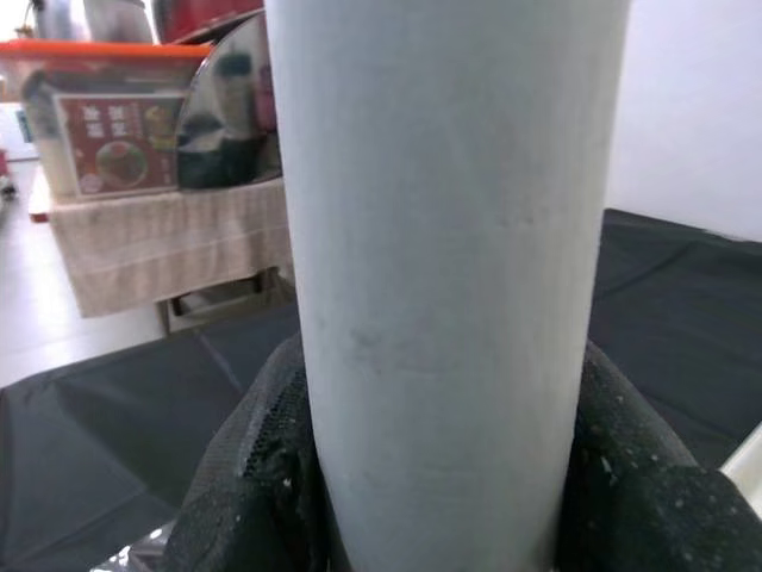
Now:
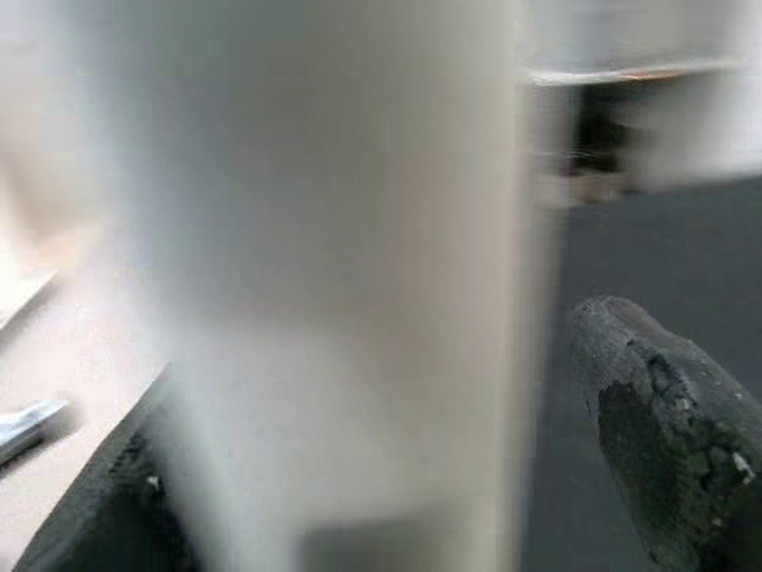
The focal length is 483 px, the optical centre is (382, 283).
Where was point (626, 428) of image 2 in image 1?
on the gripper
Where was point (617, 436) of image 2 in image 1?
on the gripper
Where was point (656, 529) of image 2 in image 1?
on the gripper
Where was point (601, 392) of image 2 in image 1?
on the gripper
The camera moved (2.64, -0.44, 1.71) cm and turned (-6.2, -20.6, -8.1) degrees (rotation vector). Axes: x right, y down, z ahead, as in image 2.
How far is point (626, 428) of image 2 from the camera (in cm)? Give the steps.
In image 1: it moves with the camera, so can't triangulate
Depth by eye ≈ 7.3 cm
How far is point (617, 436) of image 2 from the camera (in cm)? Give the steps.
In image 1: it moves with the camera, so can't triangulate
Depth by eye ≈ 7.5 cm
